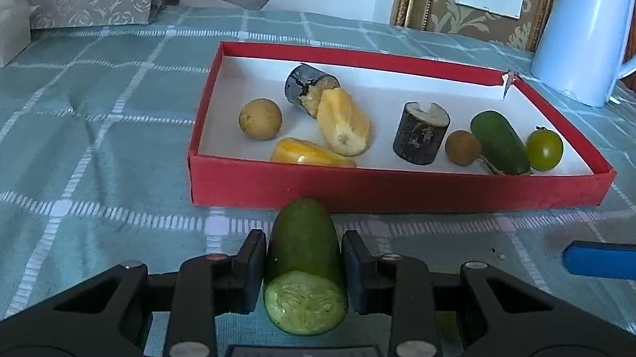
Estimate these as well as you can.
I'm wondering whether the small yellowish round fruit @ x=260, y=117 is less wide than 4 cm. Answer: Yes
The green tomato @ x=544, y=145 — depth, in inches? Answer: 10.7 in
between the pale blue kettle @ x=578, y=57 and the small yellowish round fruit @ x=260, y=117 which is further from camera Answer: The pale blue kettle
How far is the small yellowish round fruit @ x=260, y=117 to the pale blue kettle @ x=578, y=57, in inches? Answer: 20.6 in
